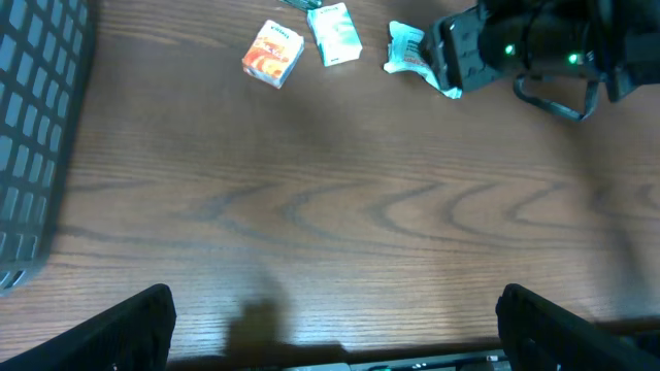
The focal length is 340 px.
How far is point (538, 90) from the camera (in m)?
0.516
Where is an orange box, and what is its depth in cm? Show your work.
Pixel: (271, 57)
Edges: (254, 42), (293, 66)
Span in pixels = √((293 − 254)² + (66 − 42)²) = 46 px
True span ≈ 5.6 cm
Depth = focal length × true span / span in pixels = 340 × 5.6 / 46 = 41.4 cm
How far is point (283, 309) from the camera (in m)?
0.384
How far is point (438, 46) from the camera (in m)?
0.313
